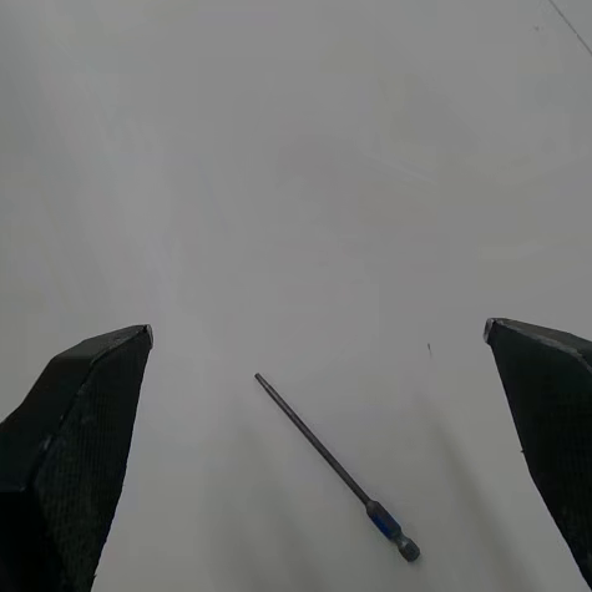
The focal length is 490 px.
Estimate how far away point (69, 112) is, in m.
0.247
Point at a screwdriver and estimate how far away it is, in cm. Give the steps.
Position in the image: (381, 517)
Endpoints: (262, 376), (415, 559)
Span in pixels = √((415 - 262)² + (559 - 376)²) = 239 px
Physical span ≈ 8.9 cm
Distance from the camera = focal length × physical span / span in pixels = 490 × 8.9 / 239 = 18.2 cm
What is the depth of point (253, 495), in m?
0.188
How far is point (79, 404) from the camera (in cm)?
6.8
